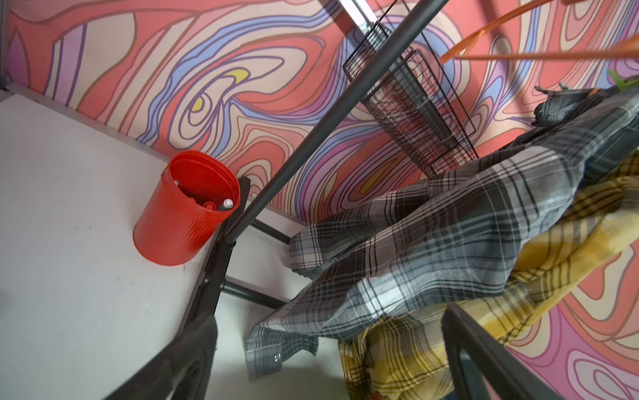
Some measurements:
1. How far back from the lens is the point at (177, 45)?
391 millimetres
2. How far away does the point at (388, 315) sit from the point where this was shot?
274 millimetres
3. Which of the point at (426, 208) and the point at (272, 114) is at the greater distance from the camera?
the point at (272, 114)
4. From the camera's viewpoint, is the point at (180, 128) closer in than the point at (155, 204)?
no
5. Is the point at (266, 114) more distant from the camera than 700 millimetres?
no
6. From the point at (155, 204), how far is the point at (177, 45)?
269 millimetres
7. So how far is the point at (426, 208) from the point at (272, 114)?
380 millimetres
